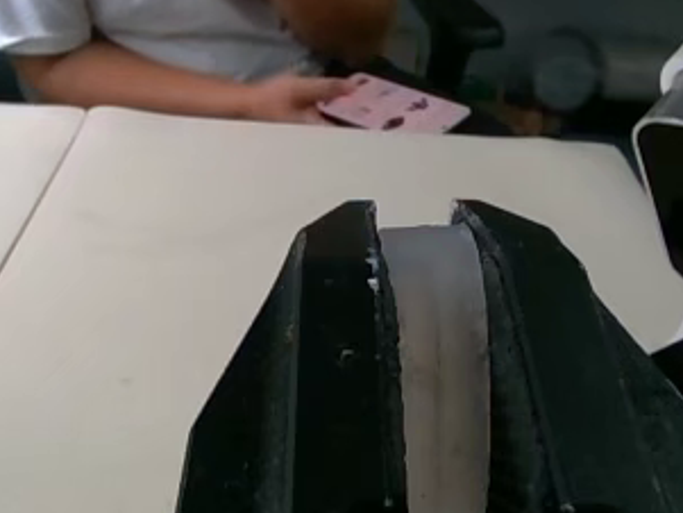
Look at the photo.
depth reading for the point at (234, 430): 71 millimeters
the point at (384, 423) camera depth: 67 millimeters
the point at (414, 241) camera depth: 89 millimeters
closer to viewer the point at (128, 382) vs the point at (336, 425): the point at (336, 425)
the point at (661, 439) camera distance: 69 millimeters
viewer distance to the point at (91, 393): 389 millimeters
